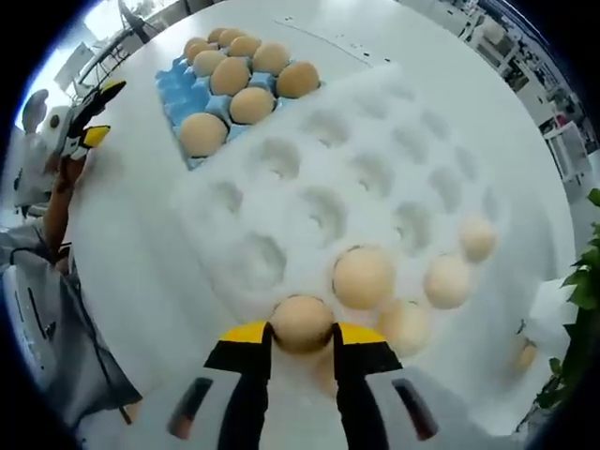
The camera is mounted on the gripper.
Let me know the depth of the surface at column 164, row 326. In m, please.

0.153 m

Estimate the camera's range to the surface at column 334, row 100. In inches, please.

5.7 in

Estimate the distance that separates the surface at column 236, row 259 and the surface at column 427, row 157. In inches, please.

7.0 in

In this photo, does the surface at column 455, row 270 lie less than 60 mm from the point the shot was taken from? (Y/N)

N

